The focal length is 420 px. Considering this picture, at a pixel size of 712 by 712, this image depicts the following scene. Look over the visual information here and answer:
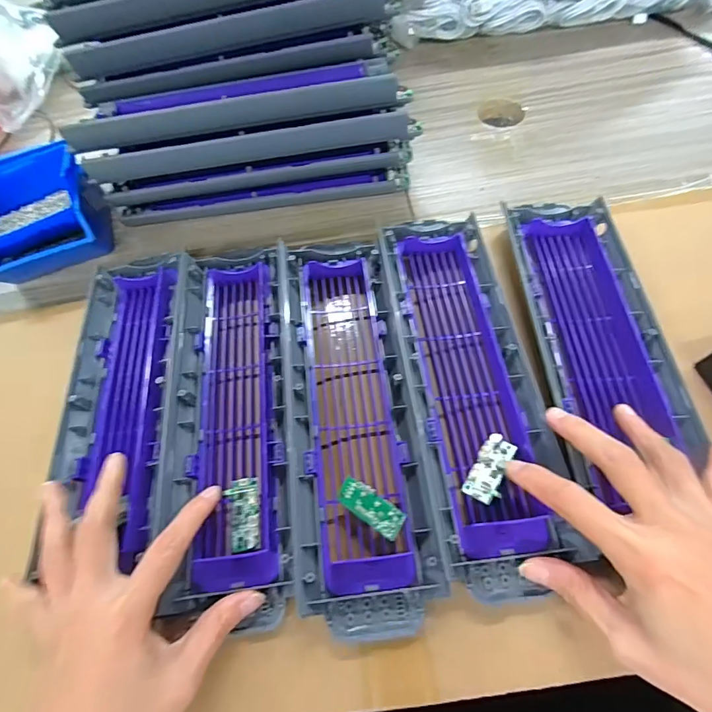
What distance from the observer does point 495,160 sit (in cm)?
43.5

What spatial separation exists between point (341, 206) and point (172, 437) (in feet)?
0.993

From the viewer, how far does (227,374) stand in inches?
12.93

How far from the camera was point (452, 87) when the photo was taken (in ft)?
1.696

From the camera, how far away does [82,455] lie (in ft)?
0.995

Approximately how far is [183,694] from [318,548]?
94 millimetres

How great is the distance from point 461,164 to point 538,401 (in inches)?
11.03

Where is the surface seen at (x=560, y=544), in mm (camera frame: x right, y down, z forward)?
(120, 111, 248)

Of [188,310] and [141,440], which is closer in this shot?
[141,440]

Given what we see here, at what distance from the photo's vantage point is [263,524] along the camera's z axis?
26.6 cm

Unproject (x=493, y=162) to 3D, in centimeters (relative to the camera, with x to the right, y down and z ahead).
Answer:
(14.1, -19.8, 43.4)

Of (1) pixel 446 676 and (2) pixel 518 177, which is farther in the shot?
(2) pixel 518 177

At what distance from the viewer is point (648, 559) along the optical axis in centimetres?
19.0

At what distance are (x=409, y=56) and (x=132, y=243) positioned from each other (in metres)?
0.437

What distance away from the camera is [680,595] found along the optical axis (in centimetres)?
18.1

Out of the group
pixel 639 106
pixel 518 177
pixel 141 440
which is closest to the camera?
pixel 141 440

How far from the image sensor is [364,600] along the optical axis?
250 millimetres

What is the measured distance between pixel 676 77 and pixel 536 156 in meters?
0.241

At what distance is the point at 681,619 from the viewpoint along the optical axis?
179 millimetres

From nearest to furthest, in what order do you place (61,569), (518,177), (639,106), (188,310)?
(61,569), (188,310), (518,177), (639,106)

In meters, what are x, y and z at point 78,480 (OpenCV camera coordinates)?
(-0.194, 0.087, 0.295)

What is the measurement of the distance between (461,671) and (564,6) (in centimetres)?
70.8

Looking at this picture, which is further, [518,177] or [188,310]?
[518,177]
